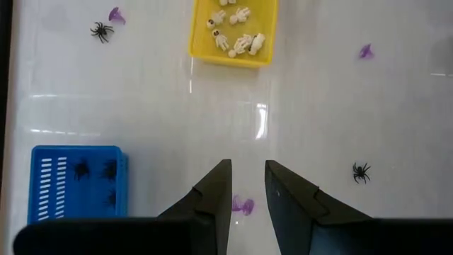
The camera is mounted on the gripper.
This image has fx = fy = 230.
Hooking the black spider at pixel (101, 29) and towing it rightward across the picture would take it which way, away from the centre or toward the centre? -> toward the centre
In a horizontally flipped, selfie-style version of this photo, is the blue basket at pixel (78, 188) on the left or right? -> right
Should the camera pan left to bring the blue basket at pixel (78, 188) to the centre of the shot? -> yes
